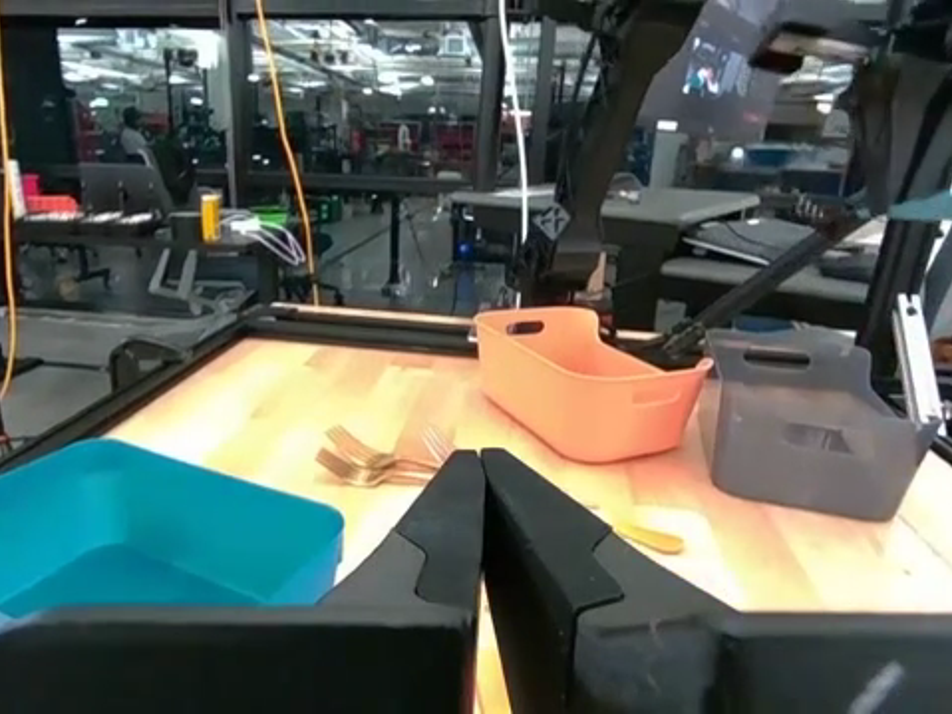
### how far is the blue container at (112,526) in front of gripper along the direction its pointing
A: 35.9 centimetres
B: 15.9 centimetres
C: 23.8 centimetres
C

### What is the distance that the fingertips are from the orange container at (597,402)?
A: 24.5 centimetres
B: 40.8 centimetres
B

### As the gripper's camera sees it, which way, up or down, to aim at the blue container at (112,526)?
A: up
B: down
B

### Please estimate how far the fork at (362,476) lies ahead of the gripper tips along its pointing axis.
A: 32.9 centimetres
B: 48.6 centimetres
A

